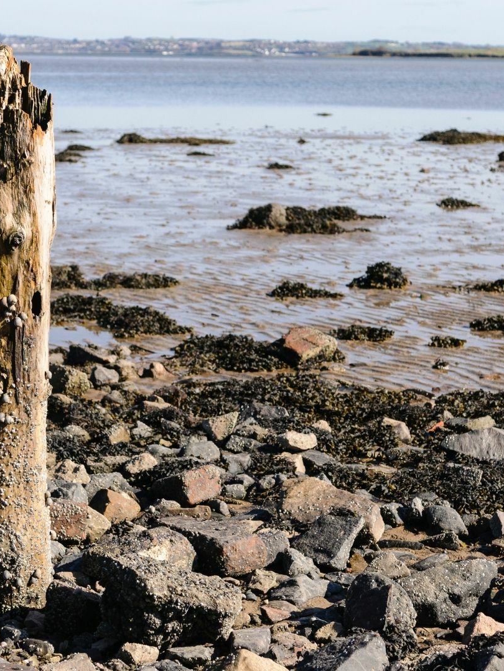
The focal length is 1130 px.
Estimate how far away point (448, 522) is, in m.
9.141
